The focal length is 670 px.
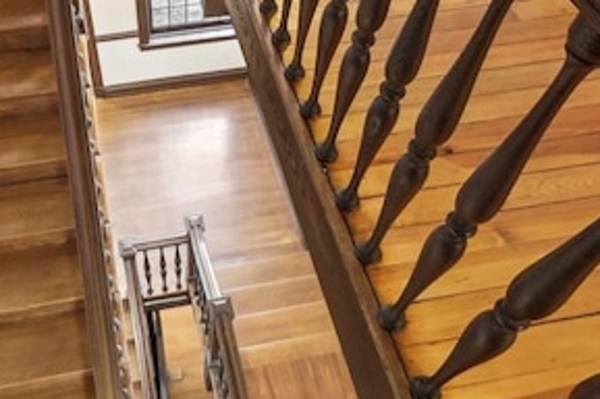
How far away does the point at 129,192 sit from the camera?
5.08m

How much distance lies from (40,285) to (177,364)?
261cm

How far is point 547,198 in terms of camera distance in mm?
1452

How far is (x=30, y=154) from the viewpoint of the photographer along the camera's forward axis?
2576 millimetres

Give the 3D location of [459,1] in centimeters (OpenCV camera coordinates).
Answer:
(43, -54, 188)

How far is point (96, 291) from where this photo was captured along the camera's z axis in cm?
228

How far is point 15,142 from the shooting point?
261 cm

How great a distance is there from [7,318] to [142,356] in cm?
124

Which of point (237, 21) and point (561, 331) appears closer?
point (561, 331)

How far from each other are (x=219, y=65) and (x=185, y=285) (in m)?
2.11

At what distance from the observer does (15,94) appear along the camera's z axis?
2566mm

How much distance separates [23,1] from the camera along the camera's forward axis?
268 centimetres

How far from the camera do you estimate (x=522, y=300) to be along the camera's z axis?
0.78 metres

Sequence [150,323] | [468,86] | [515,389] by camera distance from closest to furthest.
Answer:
[468,86] < [515,389] < [150,323]

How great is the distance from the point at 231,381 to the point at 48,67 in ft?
4.92

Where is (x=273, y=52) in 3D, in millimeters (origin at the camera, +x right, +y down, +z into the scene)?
(-66, -351, 1594)

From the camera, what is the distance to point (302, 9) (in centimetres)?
134

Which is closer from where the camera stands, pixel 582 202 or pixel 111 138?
pixel 582 202

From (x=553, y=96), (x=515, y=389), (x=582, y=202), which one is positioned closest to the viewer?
(x=553, y=96)

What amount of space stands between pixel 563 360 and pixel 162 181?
4247 millimetres

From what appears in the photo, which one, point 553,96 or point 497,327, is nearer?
point 553,96

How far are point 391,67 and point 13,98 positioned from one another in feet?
6.79

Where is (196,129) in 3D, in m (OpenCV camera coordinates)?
(-0.87, -0.58, 5.55)
